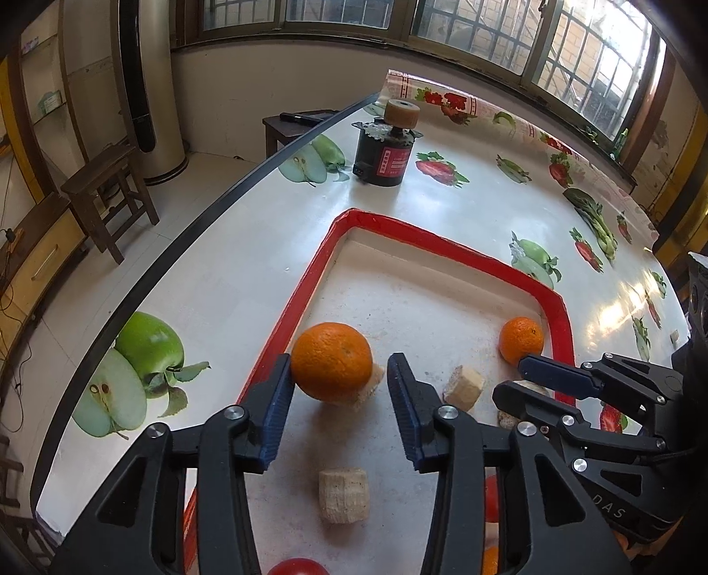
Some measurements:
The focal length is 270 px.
(1) Estimate the distance from the camera to the orange.
1: 104 millimetres
2: 161 millimetres
3: 67 millimetres
4: 250 millimetres
Solution: 1
(2) Estimate the distance from the camera to the cork-coloured wheel.
1: 797 millimetres
2: 215 millimetres
3: 414 millimetres
Solution: 2
(3) For my lab report, what is the width of the orange?
1: 75 millimetres
2: 35 millimetres
3: 164 millimetres
4: 16 millimetres
Solution: 2
(4) Any idea how far the orange seen at [331, 362] is from the cork-coloured wheel seen at [402, 114]?
1: 362 millimetres
2: 150 millimetres
3: 233 millimetres
4: 96 millimetres
Solution: 3
